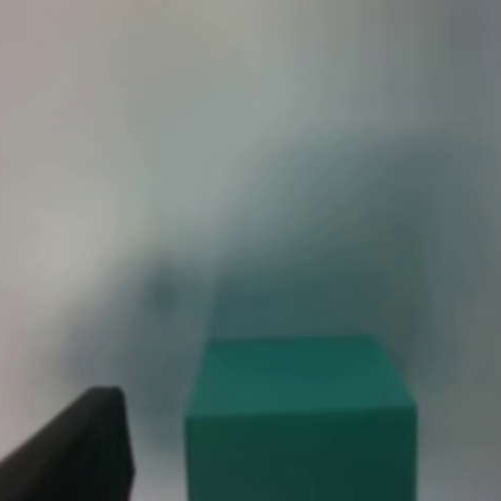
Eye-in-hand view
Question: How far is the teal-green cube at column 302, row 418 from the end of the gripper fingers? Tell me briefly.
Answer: About 1.6 centimeters.

